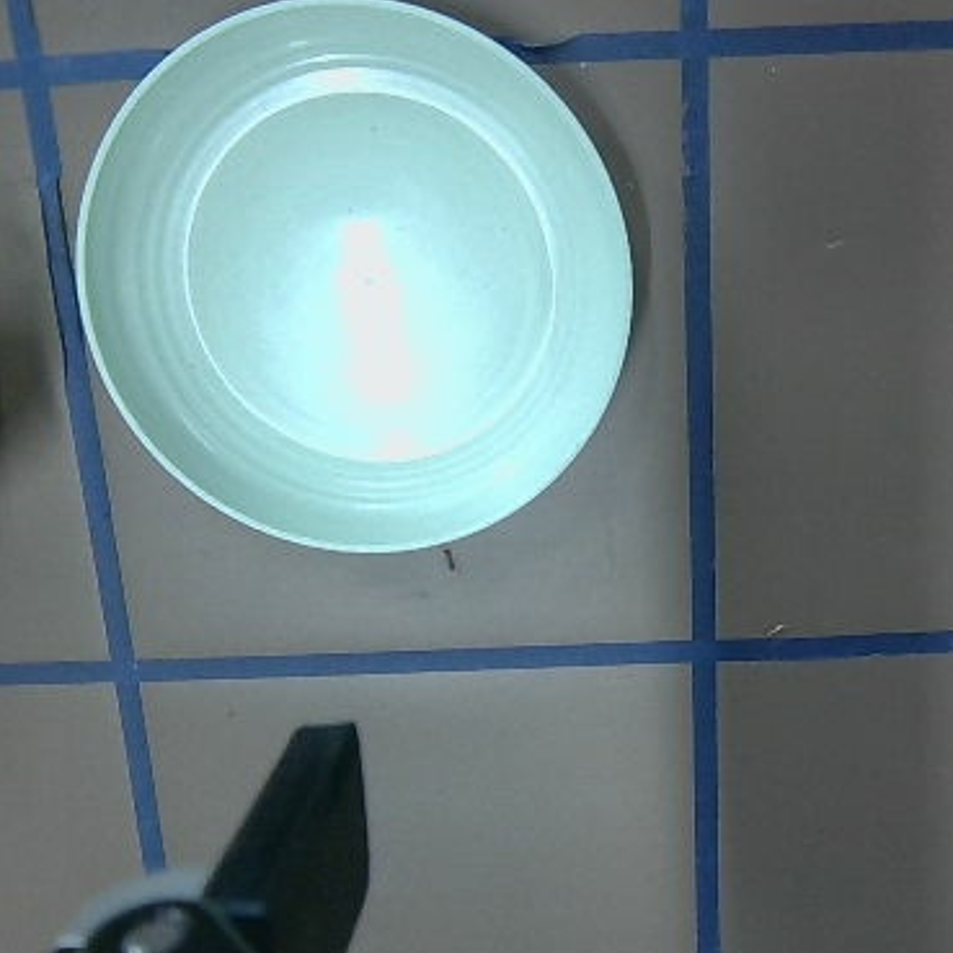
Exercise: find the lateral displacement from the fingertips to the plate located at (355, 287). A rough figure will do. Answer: Left by 0.12 metres
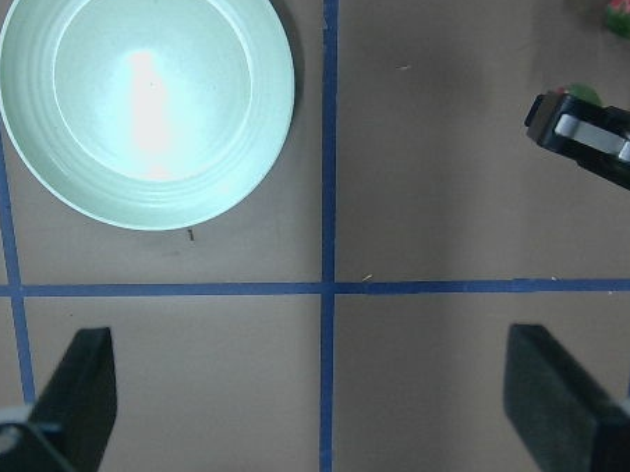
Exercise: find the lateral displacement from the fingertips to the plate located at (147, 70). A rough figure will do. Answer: Left by 0.10 metres
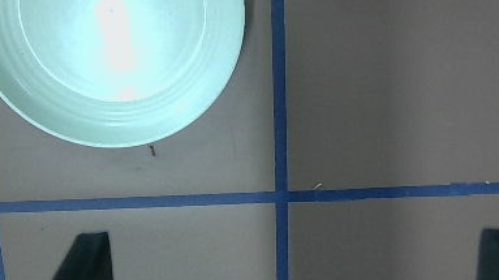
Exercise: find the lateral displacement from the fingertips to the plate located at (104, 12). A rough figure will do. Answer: Left by 0.12 metres
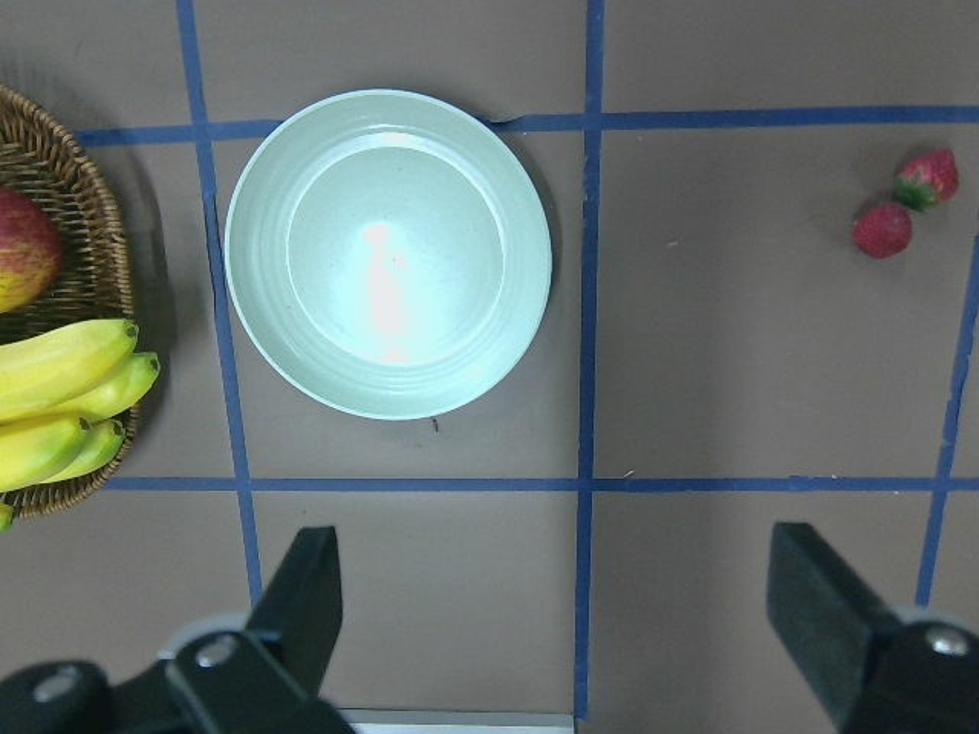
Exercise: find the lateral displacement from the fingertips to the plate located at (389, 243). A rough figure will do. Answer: Left by 0.09 metres
